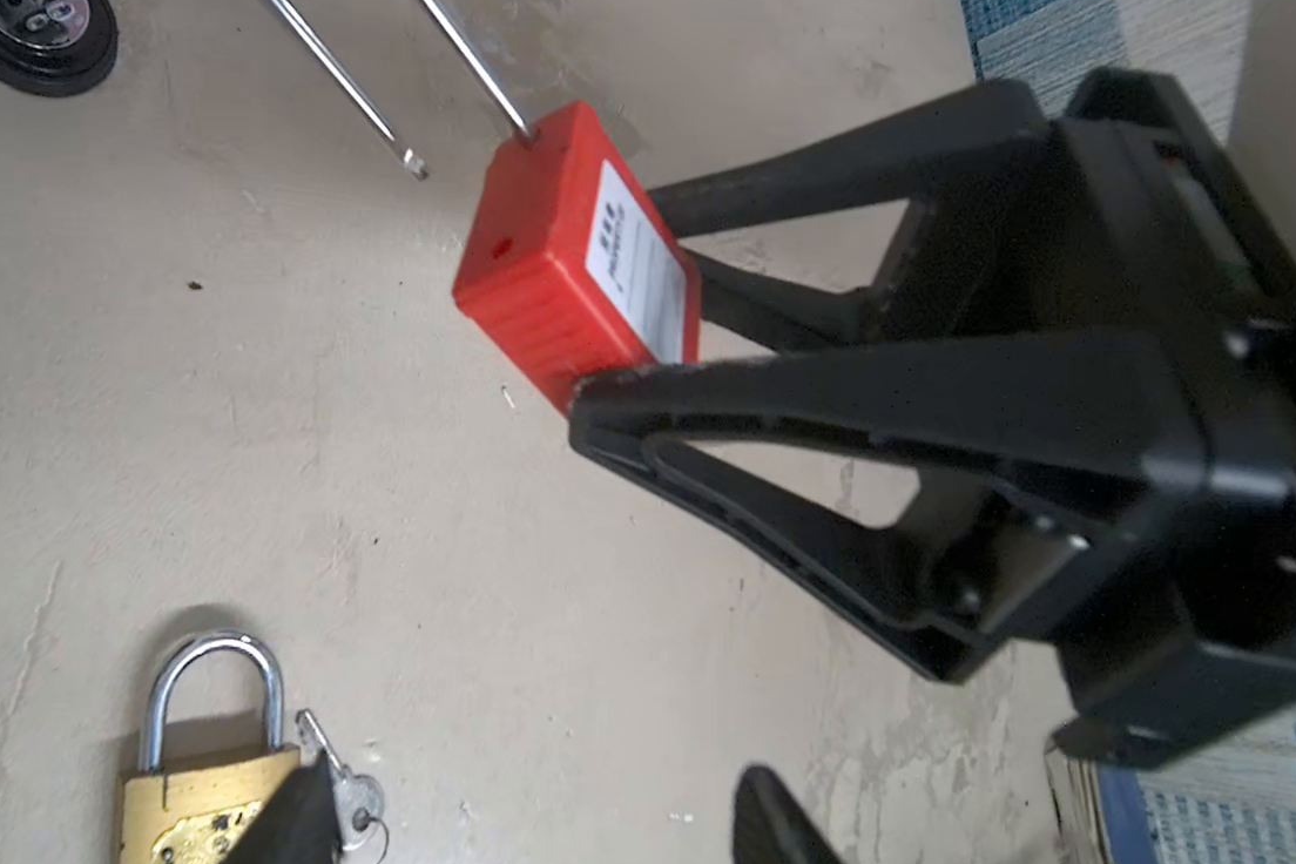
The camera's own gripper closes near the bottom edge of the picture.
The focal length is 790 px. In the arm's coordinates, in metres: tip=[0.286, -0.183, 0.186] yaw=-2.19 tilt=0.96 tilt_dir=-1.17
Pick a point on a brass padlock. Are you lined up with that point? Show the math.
Brass padlock: at (190, 811)
Where the gripper would land if it went straight down: (167, 719)
Error right in the image ≈ 0.007 m
Error up in the image ≈ -0.022 m
Image right, in the arm's axes = (cos(yaw), sin(yaw)) = (cos(-2.19), sin(-2.19)) = (-0.580, -0.814)
Image up, in the arm's axes = (-sin(yaw), cos(yaw)) = (0.814, -0.580)
Move = error right × image right + error up × image up = 0.007 × (-0.580, -0.814) + (-0.022) × (0.814, -0.580) = (-0.022, 0.007) m
Target = tip + move = (0.286, -0.183) + (-0.022, 0.007) = (0.264, -0.176) m
Distance to move = √((-0.022)² + 0.007²) = 0.023 m
Lined up (within 0.02 m)? 0.023 ≥ 0.02, so no
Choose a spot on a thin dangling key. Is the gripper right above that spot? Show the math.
Thin dangling key: at (355, 787)
Where the gripper would land if it went straight down: (167, 719)
Error right in the image ≈ 0.061 m
Error up in the image ≈ -0.023 m
Image right, in the arm's axes = (cos(yaw), sin(yaw)) = (cos(-2.19), sin(-2.19)) = (-0.580, -0.814)
Image up, in the arm's axes = (-sin(yaw), cos(yaw)) = (0.814, -0.580)
Move = error right × image right + error up × image up = 0.061 × (-0.580, -0.814) + (-0.023) × (0.814, -0.580) = (-0.054, -0.036) m
Target = tip + move = (0.286, -0.183) + (-0.054, -0.036) = (0.232, -0.219) m
Distance to move = √((-0.054)² + (-0.036)²) = 0.065 m
Lined up (within 0.02 m)? 0.065 ≥ 0.02, so no
